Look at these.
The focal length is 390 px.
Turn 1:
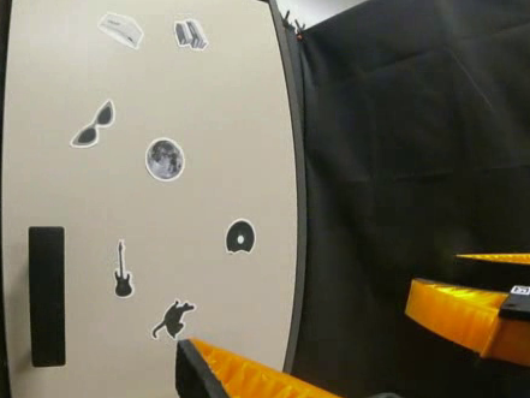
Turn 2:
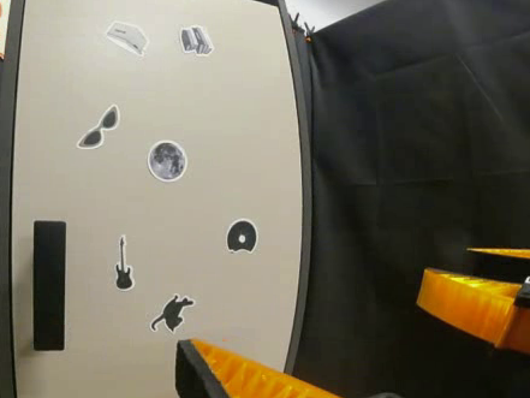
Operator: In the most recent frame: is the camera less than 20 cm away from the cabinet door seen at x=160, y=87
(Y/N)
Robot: N
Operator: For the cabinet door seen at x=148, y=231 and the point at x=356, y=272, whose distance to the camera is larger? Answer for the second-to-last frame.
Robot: The point at x=356, y=272
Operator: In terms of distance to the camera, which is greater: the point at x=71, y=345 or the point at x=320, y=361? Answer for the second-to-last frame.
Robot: The point at x=320, y=361
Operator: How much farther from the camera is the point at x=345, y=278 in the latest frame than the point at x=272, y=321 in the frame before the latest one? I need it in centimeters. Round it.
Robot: 71 cm
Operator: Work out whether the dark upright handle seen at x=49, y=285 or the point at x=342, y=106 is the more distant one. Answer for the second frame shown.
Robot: The point at x=342, y=106
